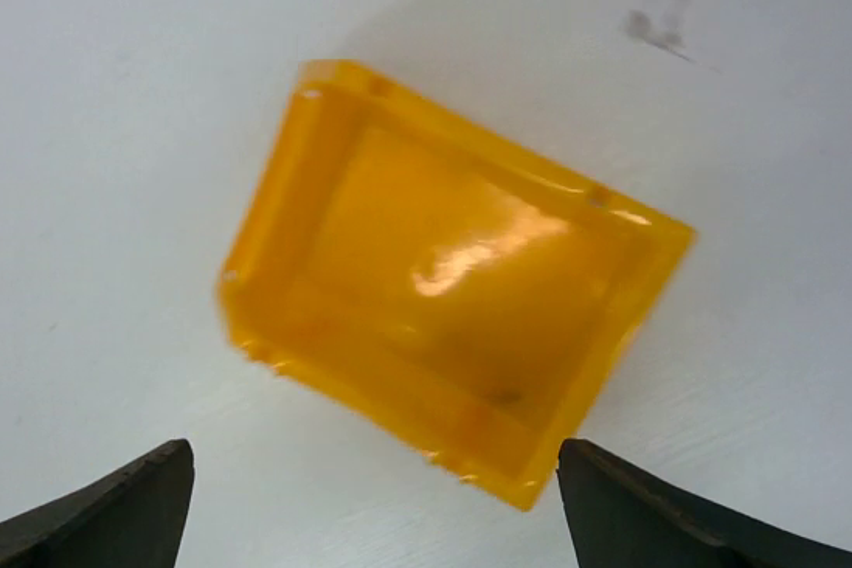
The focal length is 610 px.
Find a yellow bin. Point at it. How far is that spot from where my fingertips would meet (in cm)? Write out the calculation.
Where the fingertips would meet: pixel (379, 440), depth: about 14.9 cm
Yellow bin: pixel (422, 270), depth: about 30.5 cm
Ahead = object depth - fingertip depth = 30.5 - 14.9 = 15.6 cm
Right of the fingertips: about 2.0 cm
Down from the fingertips: about -6.6 cm
Total distance = sqrt(ahead^2 + right^2 + down^2) = sqrt(15.6^2 + 2.0^2 + (-6.6)^2) = 17.1 cm
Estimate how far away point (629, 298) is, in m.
0.28
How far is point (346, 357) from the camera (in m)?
0.29
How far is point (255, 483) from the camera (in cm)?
35.8
